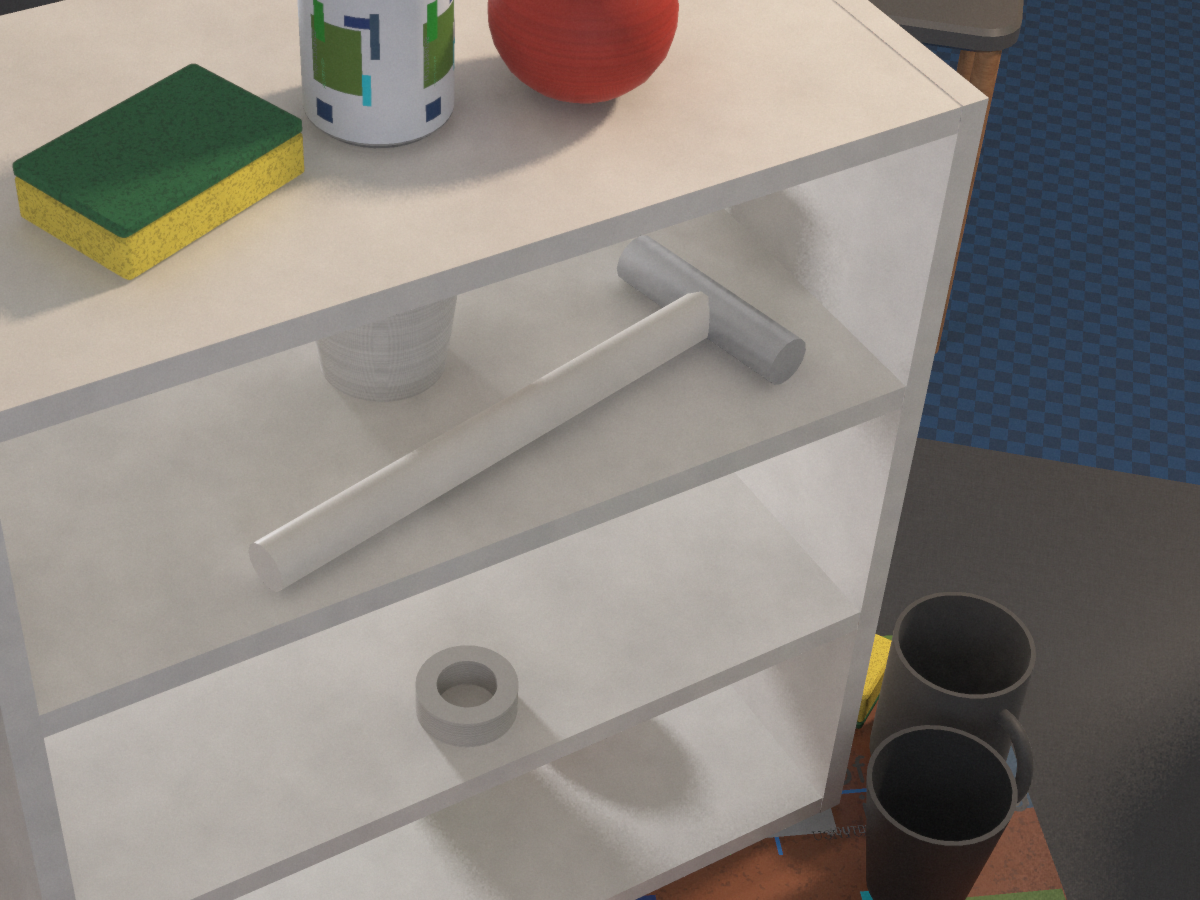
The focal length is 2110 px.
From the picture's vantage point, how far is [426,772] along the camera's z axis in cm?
108.6

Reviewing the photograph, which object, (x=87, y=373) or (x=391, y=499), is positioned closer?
(x=87, y=373)

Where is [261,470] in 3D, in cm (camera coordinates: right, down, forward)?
(-16.1, 1.0, 100.0)

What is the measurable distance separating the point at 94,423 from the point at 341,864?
0.355 m

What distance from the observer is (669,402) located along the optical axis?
1051 mm

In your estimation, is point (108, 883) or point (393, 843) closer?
point (108, 883)

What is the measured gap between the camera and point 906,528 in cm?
149.9

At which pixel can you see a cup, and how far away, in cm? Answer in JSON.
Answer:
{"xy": [936, 804], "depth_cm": 127.1}

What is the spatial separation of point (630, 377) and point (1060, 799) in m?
0.472

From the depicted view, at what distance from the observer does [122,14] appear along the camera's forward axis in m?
0.974

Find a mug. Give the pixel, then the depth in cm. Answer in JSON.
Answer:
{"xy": [964, 662], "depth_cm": 134.7}

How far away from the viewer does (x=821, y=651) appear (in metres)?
1.240

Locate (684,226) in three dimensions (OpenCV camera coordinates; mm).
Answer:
(46, -123, 1158)

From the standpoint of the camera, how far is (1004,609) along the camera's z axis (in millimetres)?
1302

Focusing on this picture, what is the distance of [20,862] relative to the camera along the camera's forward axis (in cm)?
99.1

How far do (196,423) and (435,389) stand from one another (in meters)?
0.118

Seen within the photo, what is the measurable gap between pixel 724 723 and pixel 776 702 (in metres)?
0.043

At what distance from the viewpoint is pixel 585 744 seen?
44.13 inches
